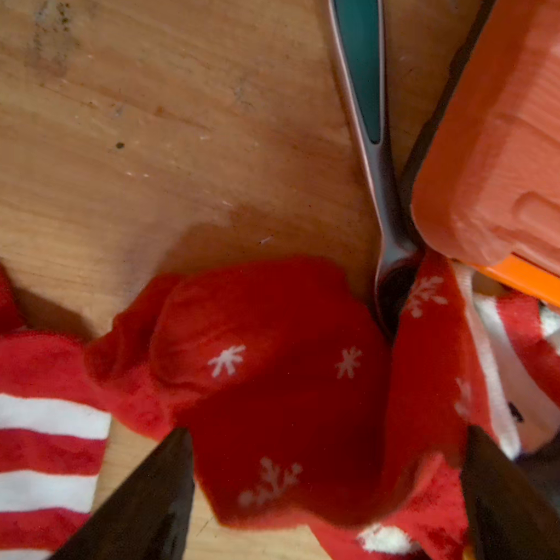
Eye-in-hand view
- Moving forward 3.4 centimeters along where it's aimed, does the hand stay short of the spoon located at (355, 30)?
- yep
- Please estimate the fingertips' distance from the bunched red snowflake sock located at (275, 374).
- 2.5 centimeters
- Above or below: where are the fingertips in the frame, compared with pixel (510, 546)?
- above
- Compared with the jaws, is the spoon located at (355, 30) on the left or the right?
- right
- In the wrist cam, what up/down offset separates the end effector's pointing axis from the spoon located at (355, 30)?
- up 9.0 centimeters
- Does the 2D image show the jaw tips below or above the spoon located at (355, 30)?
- below
